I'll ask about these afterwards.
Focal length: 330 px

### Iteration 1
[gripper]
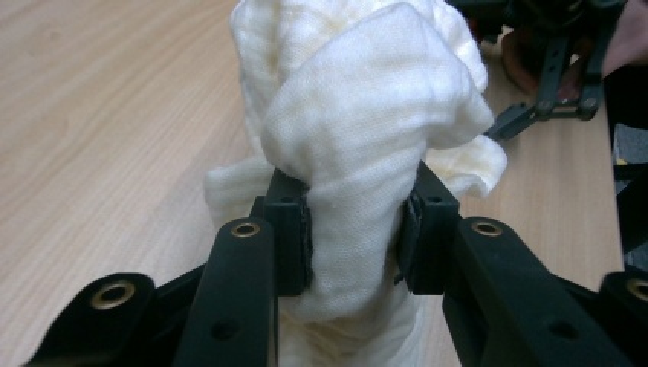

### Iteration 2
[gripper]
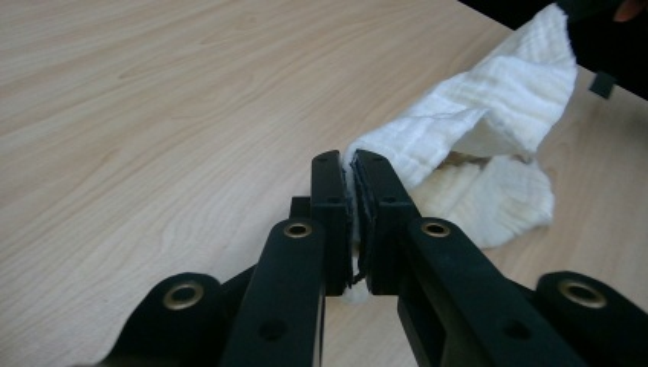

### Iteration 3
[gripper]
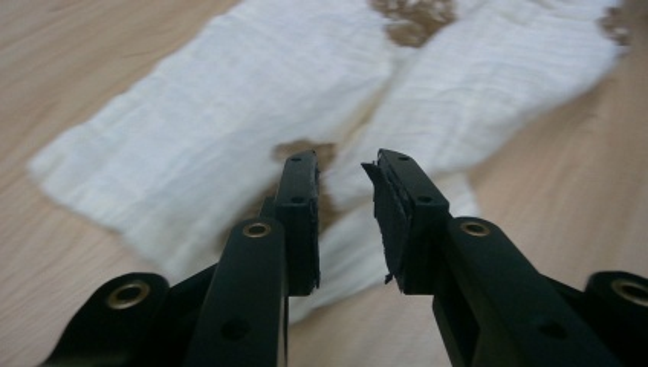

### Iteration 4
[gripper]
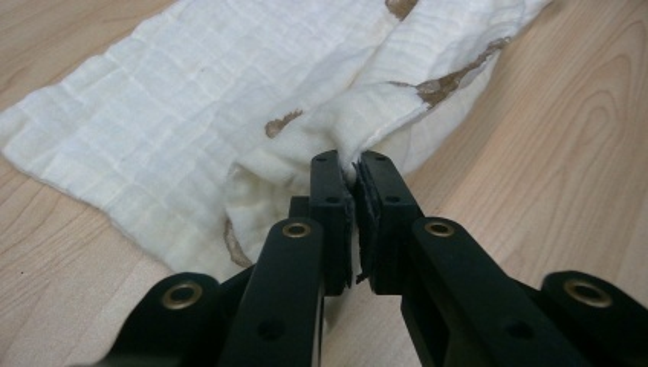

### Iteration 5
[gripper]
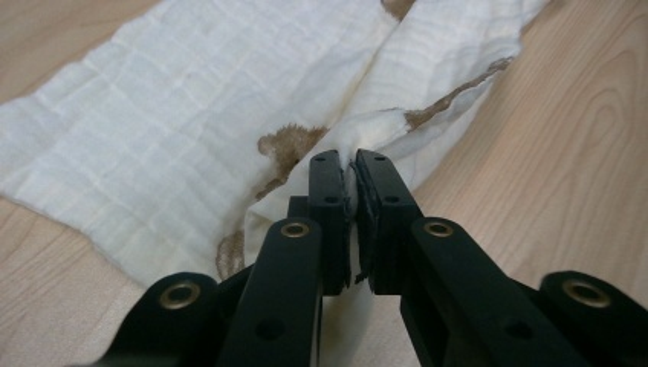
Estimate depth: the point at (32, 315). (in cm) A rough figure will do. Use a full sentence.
The distance between the lens and the point at (32, 315) is 11 cm.
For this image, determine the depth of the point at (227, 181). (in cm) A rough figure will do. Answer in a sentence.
The camera's distance to the point at (227, 181) comes out to 14 cm.
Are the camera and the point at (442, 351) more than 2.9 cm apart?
yes
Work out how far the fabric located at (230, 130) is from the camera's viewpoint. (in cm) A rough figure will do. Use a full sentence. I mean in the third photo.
Looking through the camera, the fabric located at (230, 130) is about 18 cm away.
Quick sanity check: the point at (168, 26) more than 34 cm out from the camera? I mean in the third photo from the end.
no
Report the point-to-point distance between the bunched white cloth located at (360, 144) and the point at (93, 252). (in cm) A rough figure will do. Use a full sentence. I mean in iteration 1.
A straight line from the bunched white cloth located at (360, 144) to the point at (93, 252) would be 16 cm long.
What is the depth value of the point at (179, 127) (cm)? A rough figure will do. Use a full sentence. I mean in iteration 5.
The picture puts the point at (179, 127) at a depth of 15 cm.
